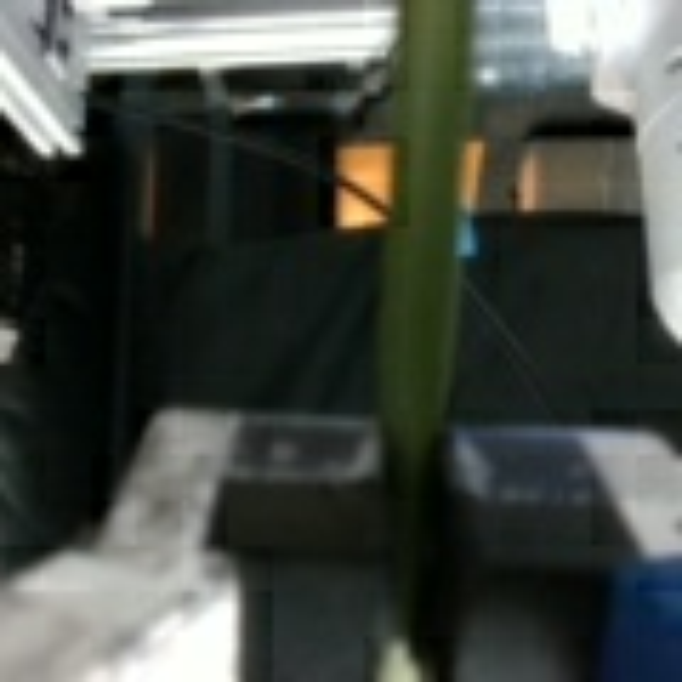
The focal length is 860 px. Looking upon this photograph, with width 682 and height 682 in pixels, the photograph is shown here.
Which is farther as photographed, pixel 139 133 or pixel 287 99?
pixel 287 99

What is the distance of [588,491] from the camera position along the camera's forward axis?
6.2 cm

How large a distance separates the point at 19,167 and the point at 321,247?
730 millimetres

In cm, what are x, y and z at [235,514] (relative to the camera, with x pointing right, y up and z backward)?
(-0.9, -1.0, -6.1)

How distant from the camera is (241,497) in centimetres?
6.2

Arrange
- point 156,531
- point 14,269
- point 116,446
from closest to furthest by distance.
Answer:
point 156,531, point 116,446, point 14,269

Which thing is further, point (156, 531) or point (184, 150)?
point (184, 150)

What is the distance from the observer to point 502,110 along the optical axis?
7.268 feet

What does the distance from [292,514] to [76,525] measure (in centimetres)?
105.5

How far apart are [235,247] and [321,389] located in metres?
0.23

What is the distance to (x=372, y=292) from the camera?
1143 millimetres

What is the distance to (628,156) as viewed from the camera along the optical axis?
2.25 meters

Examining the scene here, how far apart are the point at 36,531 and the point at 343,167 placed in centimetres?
152.2

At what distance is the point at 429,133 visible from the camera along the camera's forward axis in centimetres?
7.0

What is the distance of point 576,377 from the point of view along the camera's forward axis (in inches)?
44.35

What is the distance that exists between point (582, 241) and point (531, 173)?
118.1 cm

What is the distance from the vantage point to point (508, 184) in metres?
2.37

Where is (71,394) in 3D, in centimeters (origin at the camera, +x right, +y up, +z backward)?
(-36.2, -3.3, -105.3)

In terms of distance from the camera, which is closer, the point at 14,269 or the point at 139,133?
the point at 139,133

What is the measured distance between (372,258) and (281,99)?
1.01 metres

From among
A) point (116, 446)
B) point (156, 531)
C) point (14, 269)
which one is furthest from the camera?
point (14, 269)

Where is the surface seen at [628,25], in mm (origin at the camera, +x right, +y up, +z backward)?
(113, 149, -380)

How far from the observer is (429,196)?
2.78 inches
